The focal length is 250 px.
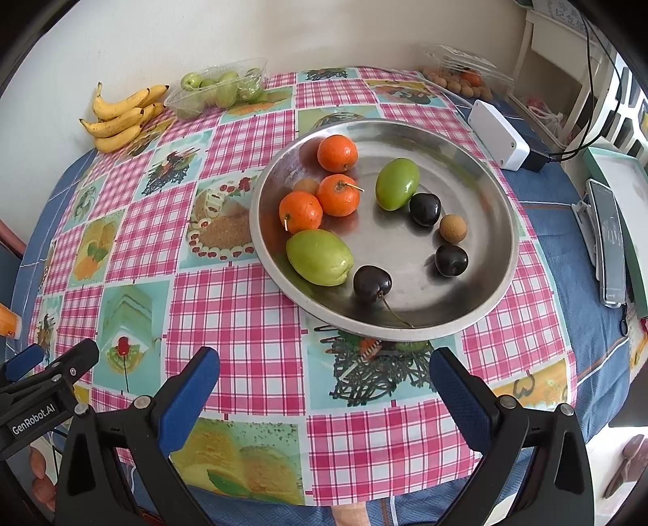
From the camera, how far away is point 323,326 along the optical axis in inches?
7.20

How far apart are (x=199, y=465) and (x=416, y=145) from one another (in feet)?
1.203

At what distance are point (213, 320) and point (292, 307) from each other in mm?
68

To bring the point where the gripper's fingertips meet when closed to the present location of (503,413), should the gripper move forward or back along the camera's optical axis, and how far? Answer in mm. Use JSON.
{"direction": "back", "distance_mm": 75}

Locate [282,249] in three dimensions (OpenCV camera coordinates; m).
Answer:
(-0.031, -0.022, 0.190)

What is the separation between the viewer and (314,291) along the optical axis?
0.177 meters

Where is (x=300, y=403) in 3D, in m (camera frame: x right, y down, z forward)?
(-0.016, 0.089, 0.160)

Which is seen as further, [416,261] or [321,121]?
[321,121]

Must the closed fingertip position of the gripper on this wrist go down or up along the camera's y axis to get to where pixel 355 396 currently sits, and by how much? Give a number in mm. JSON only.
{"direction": "down", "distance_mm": 47}

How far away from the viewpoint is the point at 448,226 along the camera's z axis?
0.190m

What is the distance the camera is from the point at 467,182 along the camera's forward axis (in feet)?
0.670

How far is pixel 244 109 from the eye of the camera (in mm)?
319

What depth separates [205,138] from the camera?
0.984 feet

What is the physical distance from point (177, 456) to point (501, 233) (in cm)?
33.6

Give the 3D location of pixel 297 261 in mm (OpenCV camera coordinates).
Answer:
(-18, -12, 177)

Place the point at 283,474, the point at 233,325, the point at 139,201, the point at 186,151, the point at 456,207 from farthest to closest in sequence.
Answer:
the point at 186,151, the point at 139,201, the point at 456,207, the point at 233,325, the point at 283,474

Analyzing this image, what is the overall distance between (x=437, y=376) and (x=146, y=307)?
0.818 ft

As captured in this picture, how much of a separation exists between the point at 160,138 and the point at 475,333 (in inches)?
21.06

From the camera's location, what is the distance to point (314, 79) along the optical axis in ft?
1.167

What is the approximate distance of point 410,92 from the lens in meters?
0.314

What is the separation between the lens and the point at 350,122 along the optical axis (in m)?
0.232

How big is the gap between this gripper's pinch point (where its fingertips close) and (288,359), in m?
0.057

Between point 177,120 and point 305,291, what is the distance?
461mm

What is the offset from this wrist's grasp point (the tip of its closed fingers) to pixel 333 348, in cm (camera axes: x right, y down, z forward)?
(0.7, 1.5, 4.7)

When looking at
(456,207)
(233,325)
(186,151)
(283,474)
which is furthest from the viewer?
(186,151)

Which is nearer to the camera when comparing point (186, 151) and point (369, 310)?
point (369, 310)

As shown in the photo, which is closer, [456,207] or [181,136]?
[456,207]
